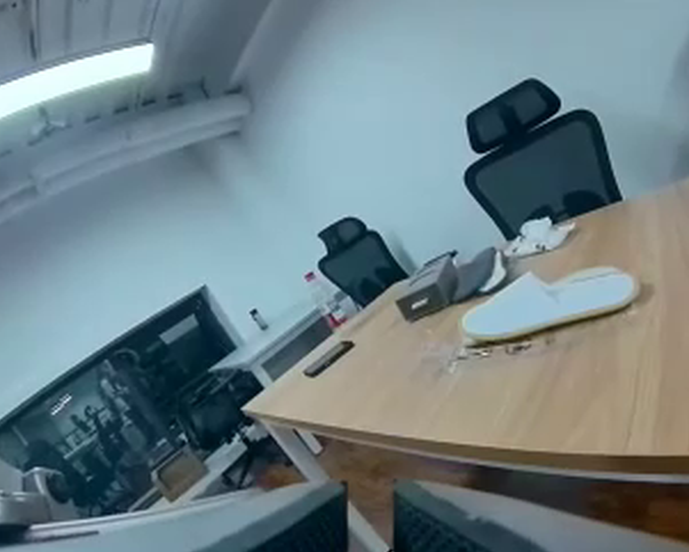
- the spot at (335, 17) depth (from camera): 1.86 meters
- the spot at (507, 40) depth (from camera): 1.36 meters
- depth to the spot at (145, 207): 2.80 meters
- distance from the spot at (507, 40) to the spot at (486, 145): 0.65 meters
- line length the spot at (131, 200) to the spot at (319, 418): 2.94 meters
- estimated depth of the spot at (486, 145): 1.22 meters
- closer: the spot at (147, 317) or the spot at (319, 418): The spot at (319, 418)
